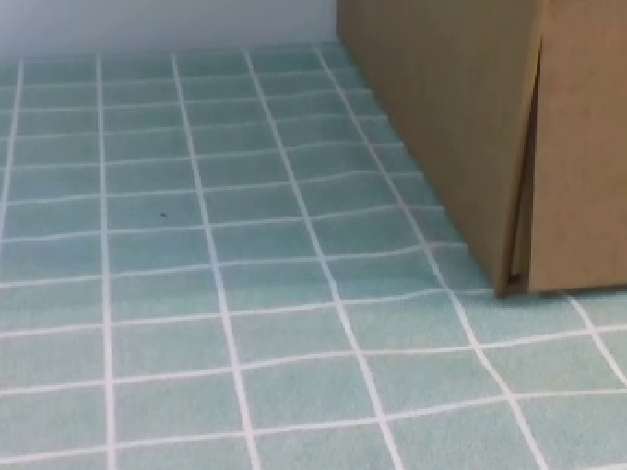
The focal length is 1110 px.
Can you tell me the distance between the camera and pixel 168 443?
36.0 centimetres

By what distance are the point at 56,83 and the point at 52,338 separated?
0.26 meters

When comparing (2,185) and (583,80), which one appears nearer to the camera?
(583,80)

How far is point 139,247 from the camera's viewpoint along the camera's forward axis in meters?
0.47

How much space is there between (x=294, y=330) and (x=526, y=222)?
0.10m

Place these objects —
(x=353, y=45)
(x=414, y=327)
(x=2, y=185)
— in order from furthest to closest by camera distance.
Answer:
1. (x=353, y=45)
2. (x=2, y=185)
3. (x=414, y=327)

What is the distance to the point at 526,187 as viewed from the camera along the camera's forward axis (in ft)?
1.34

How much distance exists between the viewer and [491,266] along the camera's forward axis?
1.447 ft

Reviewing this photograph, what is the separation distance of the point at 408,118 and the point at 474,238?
10.4 centimetres

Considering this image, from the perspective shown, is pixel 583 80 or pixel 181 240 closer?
pixel 583 80

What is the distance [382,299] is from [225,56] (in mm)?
281

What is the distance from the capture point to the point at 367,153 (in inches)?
21.82

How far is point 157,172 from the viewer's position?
1.750ft

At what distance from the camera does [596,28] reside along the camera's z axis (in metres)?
0.38

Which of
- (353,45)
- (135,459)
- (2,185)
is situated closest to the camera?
(135,459)

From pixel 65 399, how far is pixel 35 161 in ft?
0.63

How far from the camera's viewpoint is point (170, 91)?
0.62 metres

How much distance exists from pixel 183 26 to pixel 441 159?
0.24m

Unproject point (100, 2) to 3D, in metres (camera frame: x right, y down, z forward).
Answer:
(-0.123, -0.135, 0.654)

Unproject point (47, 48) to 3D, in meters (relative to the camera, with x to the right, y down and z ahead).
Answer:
(-0.156, -0.109, 0.662)

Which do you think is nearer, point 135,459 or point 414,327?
point 135,459

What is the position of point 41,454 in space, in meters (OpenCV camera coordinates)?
(-0.087, 0.070, 0.355)

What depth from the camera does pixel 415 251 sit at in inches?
18.54
